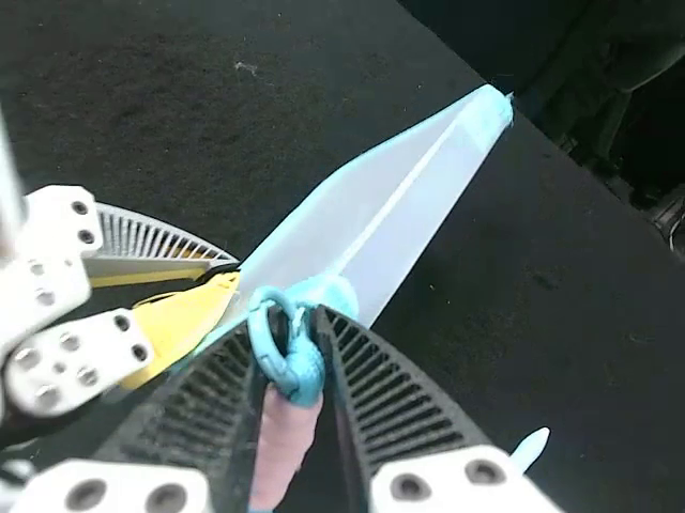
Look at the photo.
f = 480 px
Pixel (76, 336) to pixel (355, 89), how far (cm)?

33

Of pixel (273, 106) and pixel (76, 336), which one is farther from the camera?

pixel (273, 106)

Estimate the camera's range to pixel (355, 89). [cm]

41

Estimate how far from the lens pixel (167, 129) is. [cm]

34

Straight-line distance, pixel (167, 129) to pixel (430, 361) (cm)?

24

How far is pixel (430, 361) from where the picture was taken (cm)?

30

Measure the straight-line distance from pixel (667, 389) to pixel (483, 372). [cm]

14

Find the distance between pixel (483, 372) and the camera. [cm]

30

